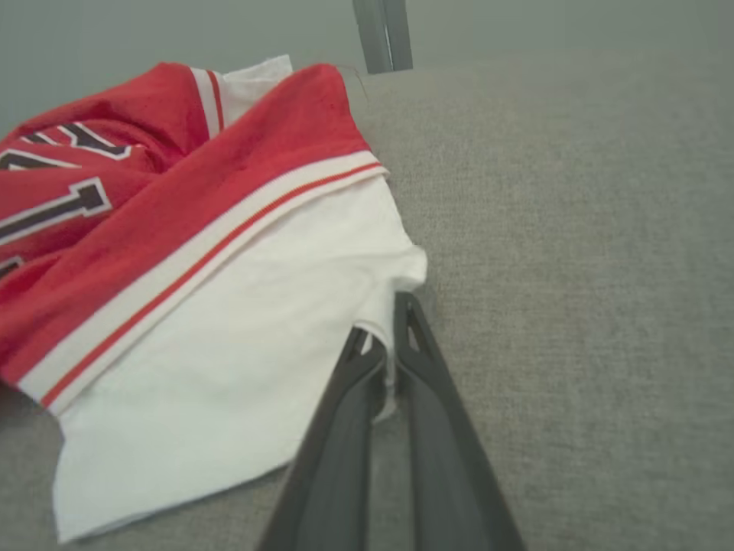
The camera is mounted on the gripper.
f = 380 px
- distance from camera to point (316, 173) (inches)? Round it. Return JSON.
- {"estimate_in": 7}
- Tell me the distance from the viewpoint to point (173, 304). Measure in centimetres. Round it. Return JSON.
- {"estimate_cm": 15}
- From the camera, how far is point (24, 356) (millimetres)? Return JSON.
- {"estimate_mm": 135}
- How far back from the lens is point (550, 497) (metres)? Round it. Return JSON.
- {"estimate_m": 0.09}
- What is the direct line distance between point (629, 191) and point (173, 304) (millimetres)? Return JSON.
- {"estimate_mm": 186}
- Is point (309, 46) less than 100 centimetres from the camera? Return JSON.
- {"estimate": true}
